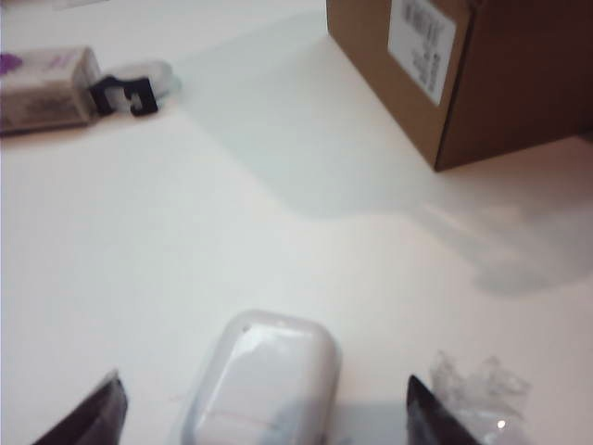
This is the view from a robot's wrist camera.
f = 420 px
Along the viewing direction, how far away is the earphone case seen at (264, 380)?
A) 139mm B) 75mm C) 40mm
A
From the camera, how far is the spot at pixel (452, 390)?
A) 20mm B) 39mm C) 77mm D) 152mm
D
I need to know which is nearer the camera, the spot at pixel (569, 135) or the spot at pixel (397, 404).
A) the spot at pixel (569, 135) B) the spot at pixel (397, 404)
B
